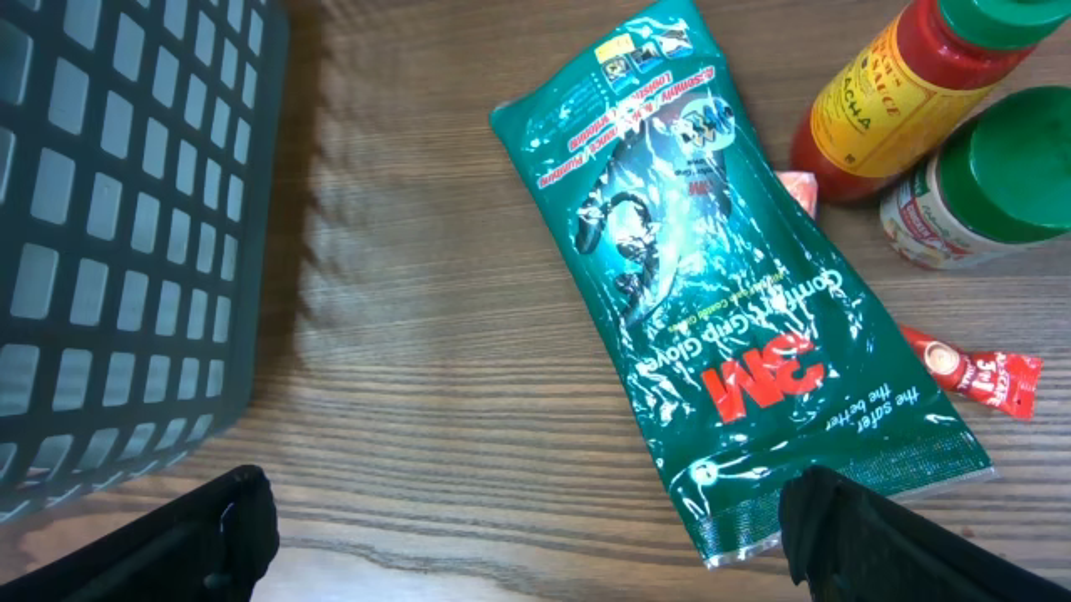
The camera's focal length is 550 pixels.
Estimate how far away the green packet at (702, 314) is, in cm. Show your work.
Real span ~ 12.6 cm
Edges: (618, 370), (823, 237)
Span in the image = sqrt((823 - 618)**2 + (370 - 237)**2) = 244 px
Depth = focal length * real span / span in the image = 550 * 12.6 / 244 = 28.4 cm
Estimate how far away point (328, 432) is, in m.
0.344
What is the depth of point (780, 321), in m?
0.272
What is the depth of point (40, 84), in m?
0.197
